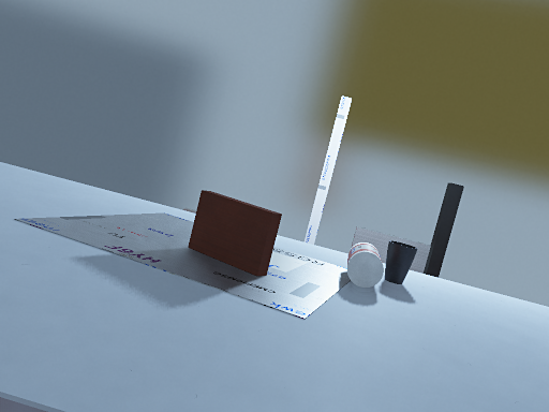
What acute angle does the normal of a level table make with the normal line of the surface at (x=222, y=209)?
90°

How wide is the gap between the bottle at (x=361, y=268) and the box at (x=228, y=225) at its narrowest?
6.2 inches

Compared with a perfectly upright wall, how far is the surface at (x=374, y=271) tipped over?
0°

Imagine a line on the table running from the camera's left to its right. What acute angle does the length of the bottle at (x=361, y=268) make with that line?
81°

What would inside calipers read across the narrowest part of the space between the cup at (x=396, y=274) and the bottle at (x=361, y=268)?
0.6 inches

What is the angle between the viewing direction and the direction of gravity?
85°

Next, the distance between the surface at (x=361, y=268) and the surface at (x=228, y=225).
9.3 inches

